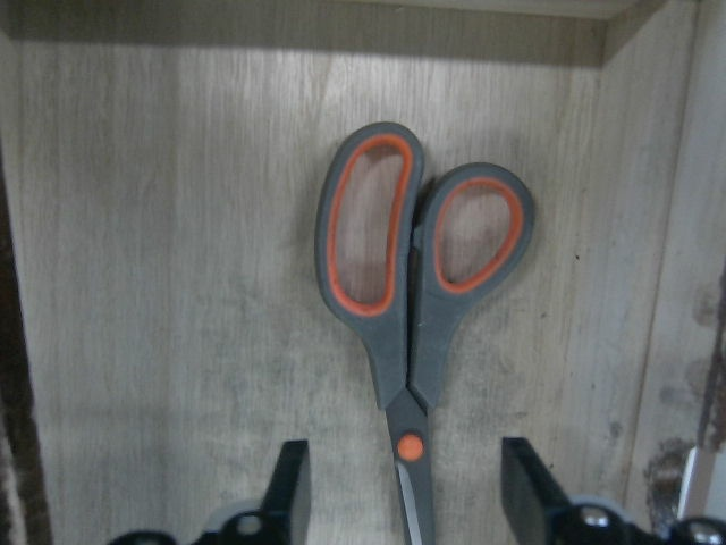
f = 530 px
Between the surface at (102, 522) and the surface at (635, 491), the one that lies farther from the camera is the surface at (102, 522).
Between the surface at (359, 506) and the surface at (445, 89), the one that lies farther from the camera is the surface at (359, 506).
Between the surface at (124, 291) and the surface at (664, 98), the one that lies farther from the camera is the surface at (124, 291).
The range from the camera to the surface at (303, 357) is 21 cm.
